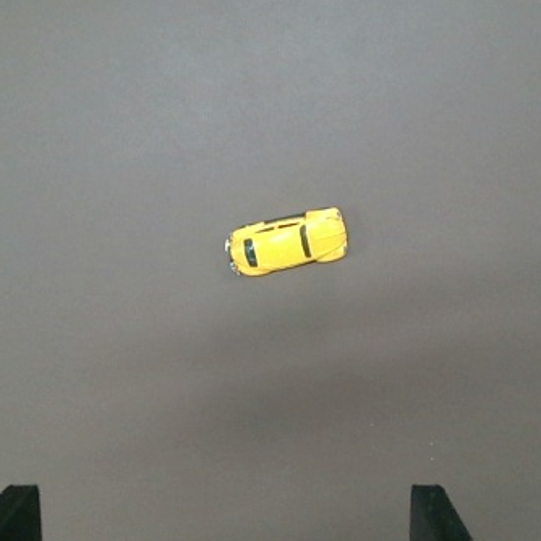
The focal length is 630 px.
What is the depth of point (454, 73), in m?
0.56
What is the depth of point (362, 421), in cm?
60.7
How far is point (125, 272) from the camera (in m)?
0.59
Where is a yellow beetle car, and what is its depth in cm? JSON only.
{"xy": [315, 235], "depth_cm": 55.1}
